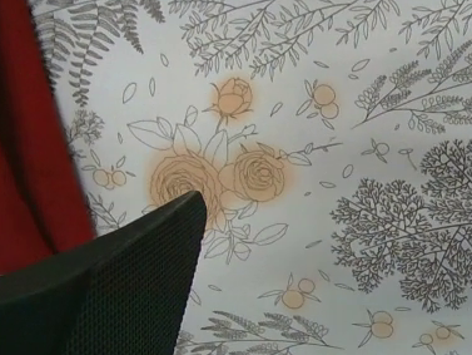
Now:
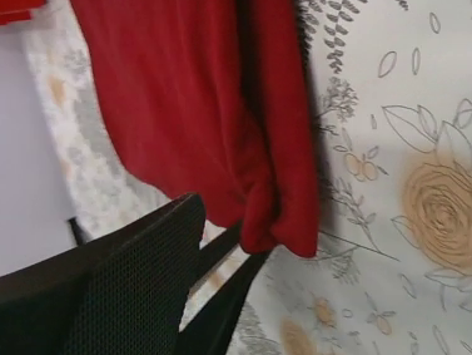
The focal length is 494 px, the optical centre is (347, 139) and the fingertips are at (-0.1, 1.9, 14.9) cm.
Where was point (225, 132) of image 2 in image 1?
out of view
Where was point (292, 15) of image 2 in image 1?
[39, 65]
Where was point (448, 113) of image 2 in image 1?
[180, 117]
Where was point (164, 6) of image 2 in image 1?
out of view
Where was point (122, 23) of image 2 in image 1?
out of view
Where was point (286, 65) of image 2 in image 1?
[36, 103]
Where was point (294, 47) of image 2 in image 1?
[43, 90]
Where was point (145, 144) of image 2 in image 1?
out of view
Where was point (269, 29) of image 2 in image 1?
[19, 74]
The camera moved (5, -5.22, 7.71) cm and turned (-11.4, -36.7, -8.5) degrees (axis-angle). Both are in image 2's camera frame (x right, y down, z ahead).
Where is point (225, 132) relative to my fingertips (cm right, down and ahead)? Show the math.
Same point in image 1: out of view, so can't triangulate
Estimated depth ≈ 20.1 cm
Right of the camera = (x - centre x) × depth / focal length = (225 - 347) × 20.1 / 494 = -5.0 cm
Down from the camera = (y - centre y) × depth / focal length = (132 - 139) × 20.1 / 494 = -0.3 cm
From the fingertips = (right, down, depth) - fingertips = (-5.0, -0.3, 20.1) - (-0.1, 1.9, 14.9) = (-4.9, -2.2, 5.2) cm
Would the fingertips close on that exact spot? no
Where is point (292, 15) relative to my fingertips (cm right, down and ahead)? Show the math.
Same point in image 1: (39, 65)
Lens distortion: small
Corrected for the turn = (39, 65) rotated by (11.4, 36.7, 8.5) degrees = (402, -42)
Disparity in x = 402 - 292 = 110 px
Pixels from centre = 402 - 347 = 55 px
Depth = (focal length × move right - pixels from centre × move ahead) / disparity = (494 × 5 - 55 × 7.71) / 110 = (2470 - 424.05) / 110 = 2045.95 / 110 = 18.6 cm
Right of the camera = (x - centre x) × depth / focal length = (292 - 347) × 18.6 / 494 = -2.1 cm
Down from the camera = (y - centre y) × depth / focal length = (15 - 139) × 18.6 / 494 = -4.7 cm
From the fingertips = (right, down, depth) - fingertips = (-2.1, -4.7, 18.6) - (-0.1, 1.9, 14.9) = (-2.0, -6.6, 3.7) cm
Would the fingertips close on that exact spot? no
